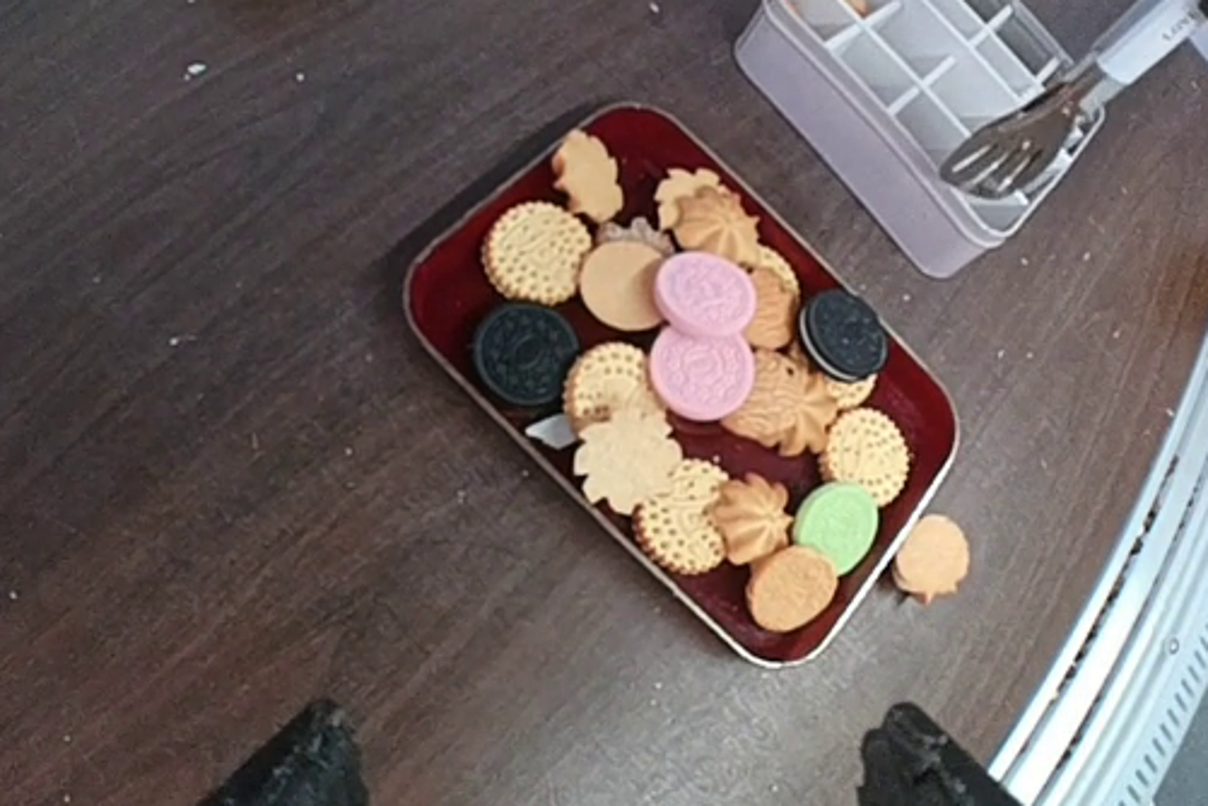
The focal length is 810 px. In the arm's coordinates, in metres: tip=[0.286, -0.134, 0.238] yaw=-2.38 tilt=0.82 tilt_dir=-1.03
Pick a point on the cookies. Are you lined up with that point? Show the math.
Cookies: pixel (681, 368)
Going straight down, the gripper lands at: (479, 668)
Offset right in the picture ≈ 0.077 m
Offset up in the picture ≈ 0.124 m
Picture right, in the arm's axes = (cos(yaw), sin(yaw)) = (cos(-2.38), sin(-2.38)) = (-0.724, -0.690)
Picture up, in the arm's axes = (-sin(yaw), cos(yaw)) = (0.690, -0.724)
Move = offset right · picture right + offset up · picture up = 0.077 · (-0.724, -0.690) + 0.124 · (0.690, -0.724) = (0.030, -0.143) m
New position = tip + move = (0.286, -0.134) + (0.030, -0.143) = (0.316, -0.277) m
Distance to move = √(0.030² + (-0.143)²) = 0.146 m
Lined up (within 0.02 m)? 0.146 ≥ 0.02, so no
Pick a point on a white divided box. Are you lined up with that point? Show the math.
White divided box: pixel (825, 114)
Going straight down, the gripper lands at: (479, 668)
Offset right in the picture ≈ 0.163 m
Offset up in the picture ≈ 0.272 m
Picture right, in the arm's axes = (cos(yaw), sin(yaw)) = (cos(-2.38), sin(-2.38)) = (-0.724, -0.690)
Picture up, in the arm's axes = (-sin(yaw), cos(yaw)) = (0.690, -0.724)
Move = offset right · picture right + offset up · picture up = 0.163 · (-0.724, -0.690) + 0.272 · (0.690, -0.724) = (0.070, -0.309) m
New position = tip + move = (0.286, -0.134) + (0.070, -0.309) = (0.356, -0.443) m
Distance to move = √(0.070² + (-0.309)²) = 0.317 m
Lined up (within 0.02 m)? 0.317 ≥ 0.02, so no
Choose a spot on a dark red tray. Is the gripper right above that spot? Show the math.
Dark red tray: pixel (910, 404)
Going straight down, the gripper lands at: (479, 668)
Offset right in the picture ≈ 0.204 m
Offset up in the picture ≈ 0.122 m
Picture right, in the arm's axes = (cos(yaw), sin(yaw)) = (cos(-2.38), sin(-2.38)) = (-0.724, -0.690)
Picture up, in the arm's axes = (-sin(yaw), cos(yaw)) = (0.690, -0.724)
Move = offset right · picture right + offset up · picture up = 0.204 · (-0.724, -0.690) + 0.122 · (0.690, -0.724) = (-0.064, -0.229) m
New position = tip + move = (0.286, -0.134) + (-0.064, -0.229) = (0.222, -0.363) m
Distance to move = √((-0.064)² + (-0.229)²) = 0.238 m
Lined up (within 0.02 m)? 0.238 ≥ 0.02, so no
